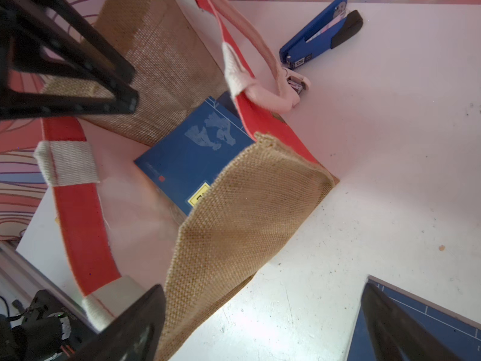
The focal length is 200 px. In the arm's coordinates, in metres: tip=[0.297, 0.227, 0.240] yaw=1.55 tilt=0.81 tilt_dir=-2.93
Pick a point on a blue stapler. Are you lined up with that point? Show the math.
Blue stapler: at (320, 35)
Going straight down, the gripper lands at: (302, 265)
Offset right in the image ≈ 0.056 m
Offset up in the image ≈ 0.375 m
Image right, in the arm's axes = (cos(yaw), sin(yaw)) = (cos(1.55), sin(1.55)) = (0.021, 1.000)
Image up, in the arm's axes = (-sin(yaw), cos(yaw)) = (-1.000, 0.021)
Move = offset right * image right + offset up * image up = 0.056 * (0.021, 1.000) + 0.375 * (-1.000, 0.021) = (-0.374, 0.064) m
Goal = tip + move = (0.297, 0.227) + (-0.374, 0.064) = (-0.077, 0.291) m
Distance to move = sqrt((-0.374)^2 + 0.064^2) = 0.379 m
Lined up (within 0.02 m)? 0.379 >= 0.02, so no
